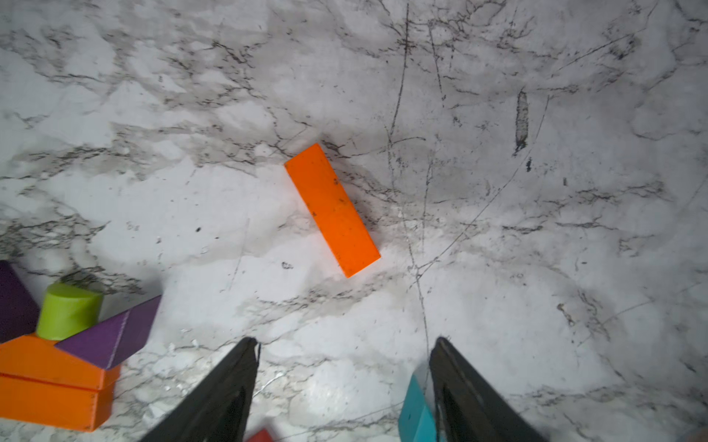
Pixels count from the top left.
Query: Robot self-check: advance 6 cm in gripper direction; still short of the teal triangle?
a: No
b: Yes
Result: a
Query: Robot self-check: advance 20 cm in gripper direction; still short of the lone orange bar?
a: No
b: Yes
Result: a
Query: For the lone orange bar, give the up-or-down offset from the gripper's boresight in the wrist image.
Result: 1.3 cm up
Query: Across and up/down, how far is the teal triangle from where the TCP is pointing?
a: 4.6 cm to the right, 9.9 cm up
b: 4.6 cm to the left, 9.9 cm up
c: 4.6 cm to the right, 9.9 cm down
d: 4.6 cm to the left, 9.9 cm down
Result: c
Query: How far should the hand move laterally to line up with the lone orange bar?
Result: 1.1 cm to the left
